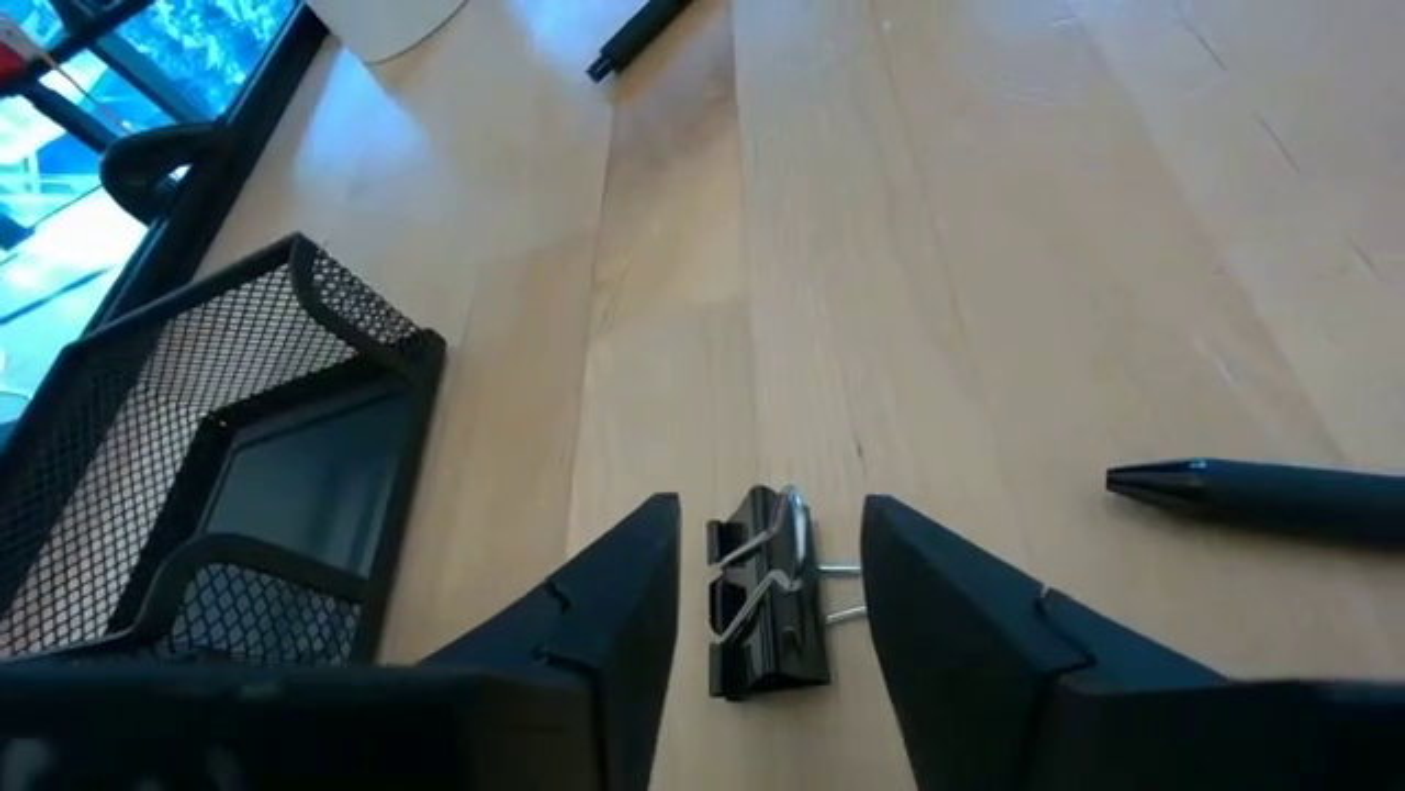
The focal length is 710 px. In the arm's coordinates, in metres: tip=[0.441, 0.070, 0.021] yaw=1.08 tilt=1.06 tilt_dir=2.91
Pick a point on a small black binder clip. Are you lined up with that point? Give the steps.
Small black binder clip: pixel (767, 598)
Going straight down, the gripper lands at: (816, 575)
Error right in the image ≈ -0.008 m
Error up in the image ≈ -0.004 m
Image right, in the arm's axes = (cos(yaw), sin(yaw)) = (cos(1.08), sin(1.08)) = (0.471, 0.882)
Image up, in the arm's axes = (-sin(yaw), cos(yaw)) = (-0.882, 0.471)
Move = error right · image right + error up · image up = -0.008 · (0.471, 0.882) + (-0.004) · (-0.882, 0.471) = (0.000, -0.009) m
Goal = tip + move = (0.441, 0.070) + (0.000, -0.009) = (0.441, 0.061) m
Distance to move = √(0.000² + (-0.009)²) = 0.009 m
Lined up (within 0.02 m)? 0.009 < 0.02, so yes
